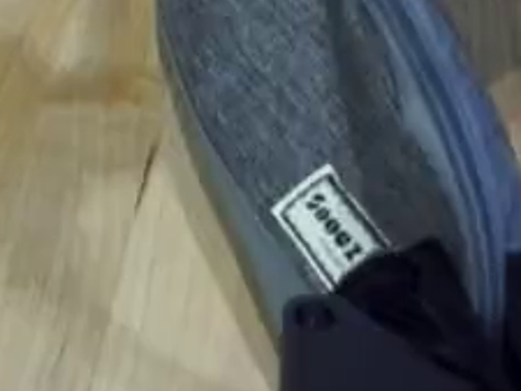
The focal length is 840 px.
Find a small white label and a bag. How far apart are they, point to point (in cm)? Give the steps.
Small white label: pixel (332, 230), depth ≈ 22.0 cm
Bag: pixel (348, 146), depth ≈ 22.2 cm
Gap in the image plane ≈ 2.2 cm
Depth gap = 22.2 - 22.0 = 0.2 cm
Total distance = sqrt(gap in the image plane^2 + depth gap^2) = sqrt(2.2^2 + 0.2^2) = 2.2 cm
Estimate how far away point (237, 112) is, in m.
0.239
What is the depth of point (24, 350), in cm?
24.5
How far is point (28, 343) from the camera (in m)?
0.247
